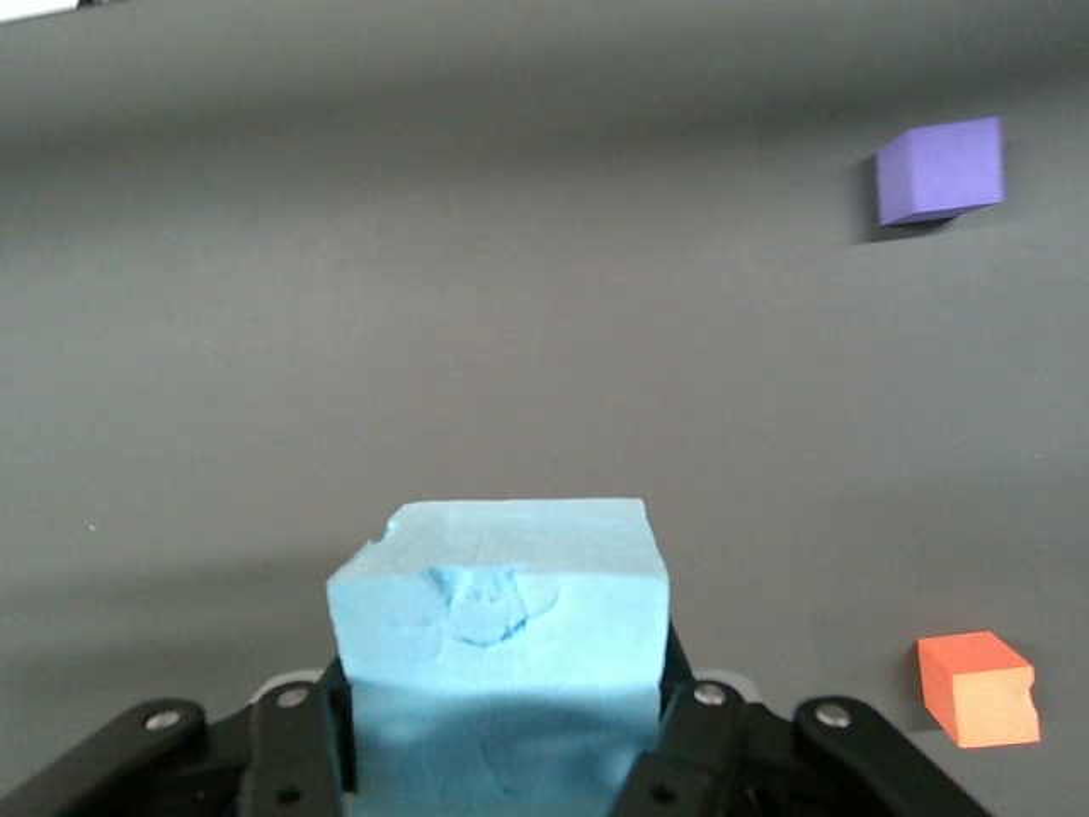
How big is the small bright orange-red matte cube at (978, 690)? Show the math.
True size ≈ 8.6 cm
Endpoints: (972, 634), (984, 747)
Size in the image = √((984 − 972)² + (747 − 634)²) = 114 px
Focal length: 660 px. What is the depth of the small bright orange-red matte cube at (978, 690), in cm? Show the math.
Distance from the camera = focal length × true size ÷ size in the image = 660 × 8.6 ÷ 114 = 49.8 cm
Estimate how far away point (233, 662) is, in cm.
62.8
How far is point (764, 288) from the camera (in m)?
0.545
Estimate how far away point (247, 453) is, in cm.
60.2
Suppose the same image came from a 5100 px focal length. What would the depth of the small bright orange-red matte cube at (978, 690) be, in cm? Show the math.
Distance from the camera = focal length × true size ÷ size in the image = 5100 × 8.6 ÷ 114 = 384.7 cm
